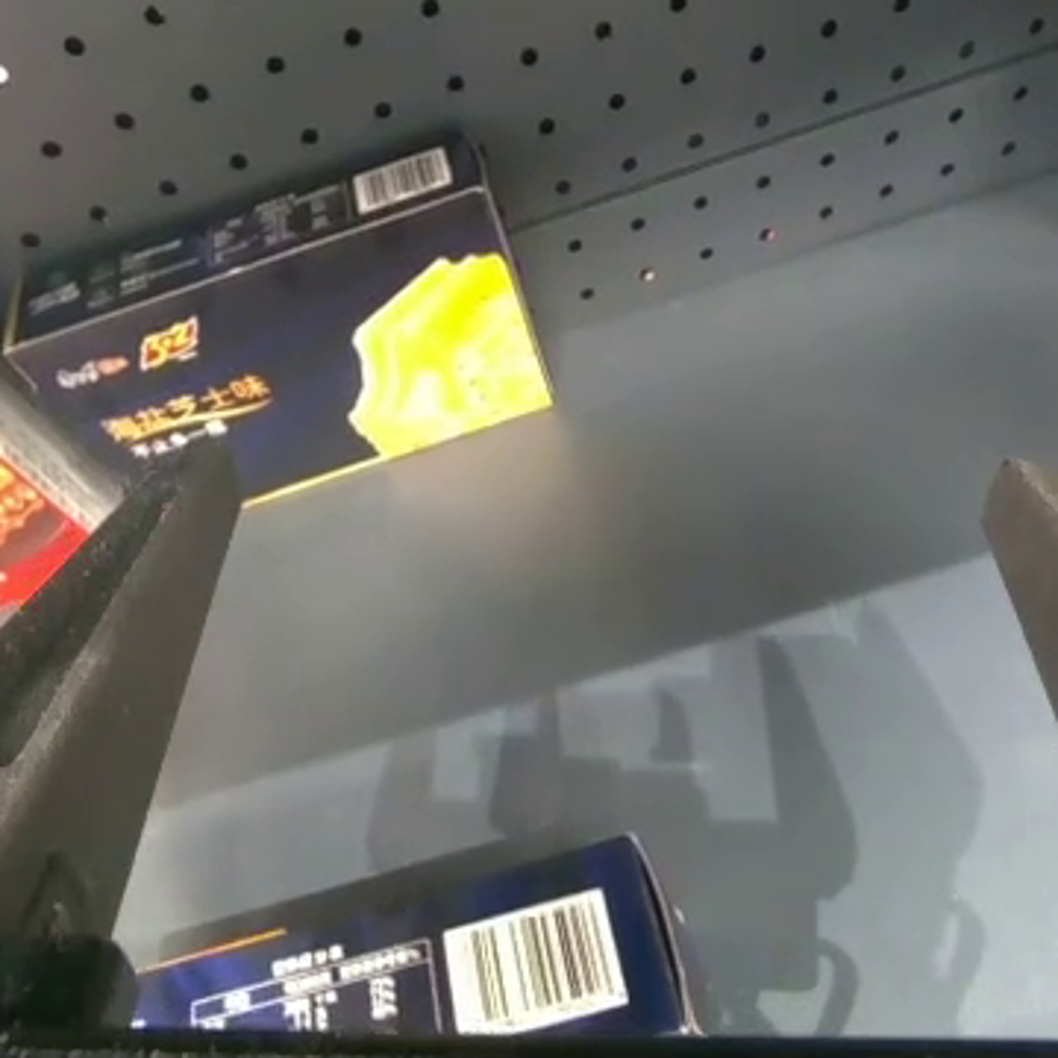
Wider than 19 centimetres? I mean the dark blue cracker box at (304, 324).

no

